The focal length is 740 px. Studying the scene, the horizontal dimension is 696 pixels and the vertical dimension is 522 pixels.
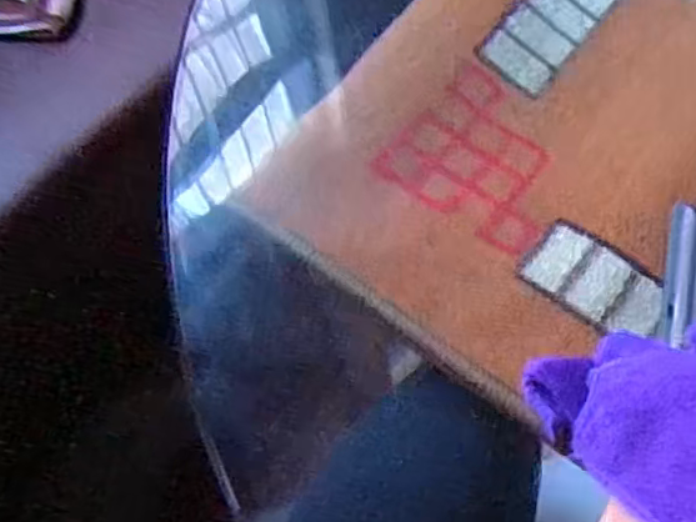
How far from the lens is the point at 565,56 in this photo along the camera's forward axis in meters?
0.445

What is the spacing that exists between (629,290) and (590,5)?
19.8 cm

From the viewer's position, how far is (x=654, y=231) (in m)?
0.377

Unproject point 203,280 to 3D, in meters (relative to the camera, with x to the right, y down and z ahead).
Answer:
(-0.065, 0.011, 0.374)

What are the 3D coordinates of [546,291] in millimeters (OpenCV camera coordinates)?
(105, 16, 370)

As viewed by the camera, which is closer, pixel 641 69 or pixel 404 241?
pixel 404 241

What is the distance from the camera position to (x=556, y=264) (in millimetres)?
376

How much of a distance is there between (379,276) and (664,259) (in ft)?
0.497

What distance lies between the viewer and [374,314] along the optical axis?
36.9cm

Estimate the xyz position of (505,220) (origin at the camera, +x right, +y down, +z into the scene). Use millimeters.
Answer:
(87, -22, 392)

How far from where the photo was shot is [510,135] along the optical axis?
0.420 m

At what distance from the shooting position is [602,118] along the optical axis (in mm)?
418

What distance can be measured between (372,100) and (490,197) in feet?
0.296

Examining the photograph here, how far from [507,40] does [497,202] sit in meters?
0.113

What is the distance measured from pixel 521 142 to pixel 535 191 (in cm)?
3.5

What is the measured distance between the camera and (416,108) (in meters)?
0.432

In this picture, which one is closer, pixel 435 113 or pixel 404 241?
pixel 404 241

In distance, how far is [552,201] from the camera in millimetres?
393

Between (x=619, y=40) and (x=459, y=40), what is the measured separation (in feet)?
0.331

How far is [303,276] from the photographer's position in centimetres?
37.8
